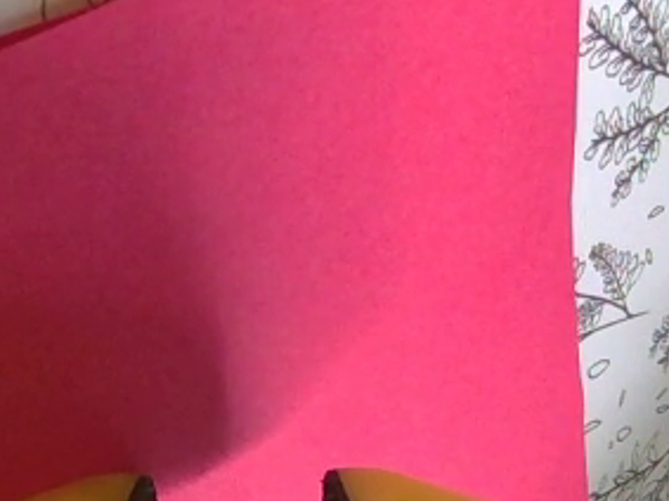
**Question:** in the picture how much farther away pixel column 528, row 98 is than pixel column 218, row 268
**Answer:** About 2.8cm.

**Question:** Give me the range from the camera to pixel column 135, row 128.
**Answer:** About 7.7cm.

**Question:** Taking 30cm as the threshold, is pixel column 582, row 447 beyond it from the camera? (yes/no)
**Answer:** No.

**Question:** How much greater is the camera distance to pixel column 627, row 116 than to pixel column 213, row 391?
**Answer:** About 4.3cm.

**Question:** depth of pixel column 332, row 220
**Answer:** About 9.9cm.

